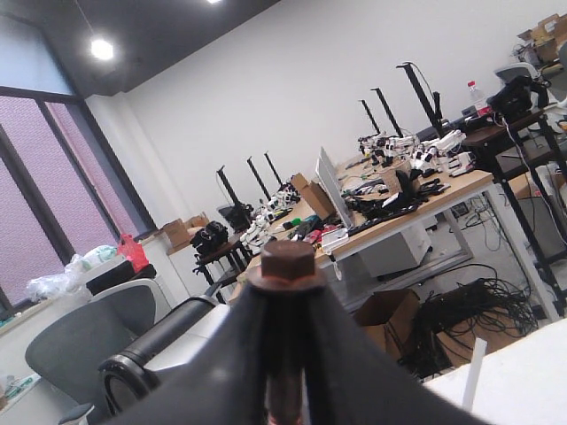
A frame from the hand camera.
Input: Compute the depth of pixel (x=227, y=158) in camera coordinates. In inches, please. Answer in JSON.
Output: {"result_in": 205.4}
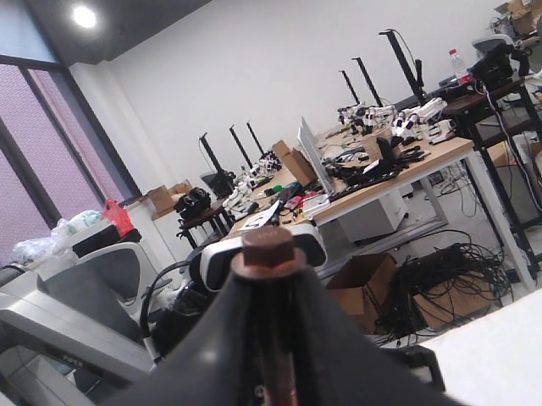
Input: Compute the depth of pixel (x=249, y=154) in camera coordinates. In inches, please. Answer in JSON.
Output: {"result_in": 199.6}
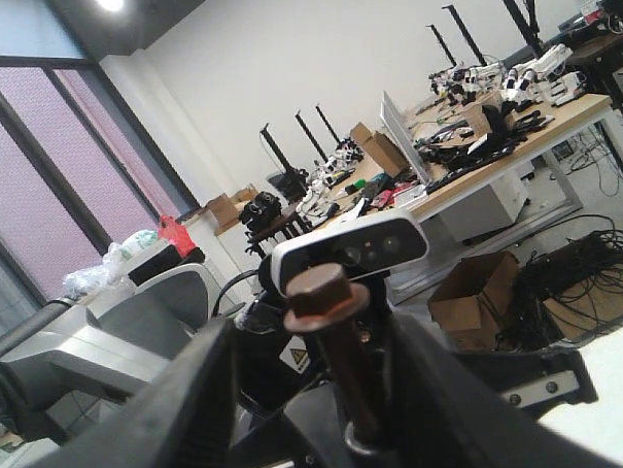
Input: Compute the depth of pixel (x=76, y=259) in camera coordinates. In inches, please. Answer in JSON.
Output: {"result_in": 132.6}
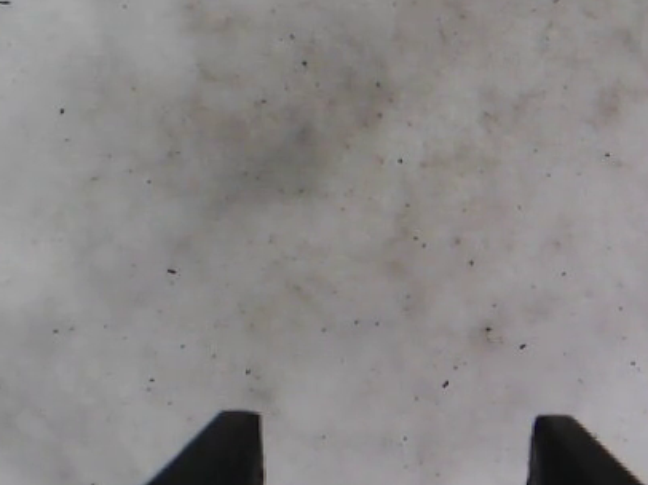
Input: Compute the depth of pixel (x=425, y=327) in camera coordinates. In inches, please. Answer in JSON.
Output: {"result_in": 8.3}
